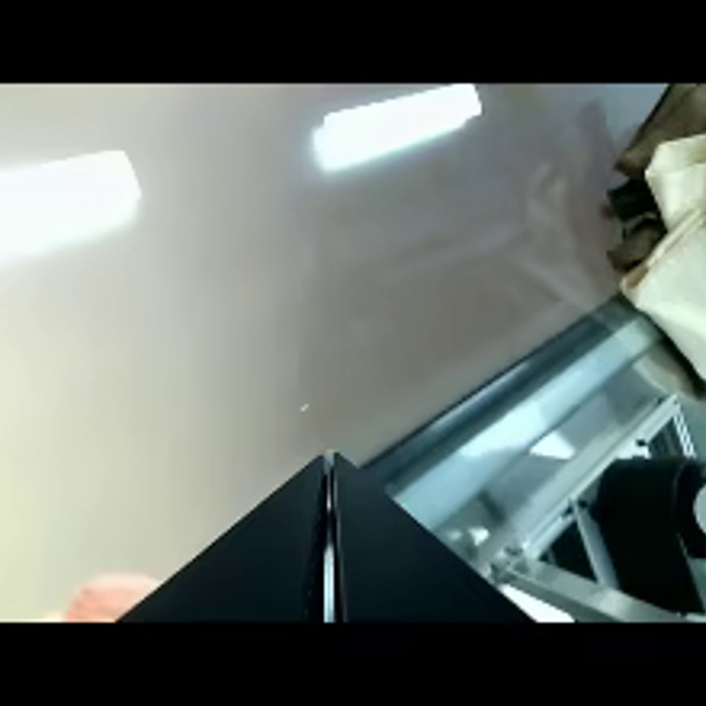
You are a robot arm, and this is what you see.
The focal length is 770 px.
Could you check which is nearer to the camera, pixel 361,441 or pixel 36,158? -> Of pixel 361,441 and pixel 36,158, the camera is closer to pixel 36,158.
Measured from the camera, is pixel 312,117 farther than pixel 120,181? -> yes
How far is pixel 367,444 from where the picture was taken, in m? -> From the viewpoint of this photo, pixel 367,444 is 0.569 metres away.
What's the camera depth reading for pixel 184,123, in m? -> Pixel 184,123 appears at a camera distance of 0.486 metres.
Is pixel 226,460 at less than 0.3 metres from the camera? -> no
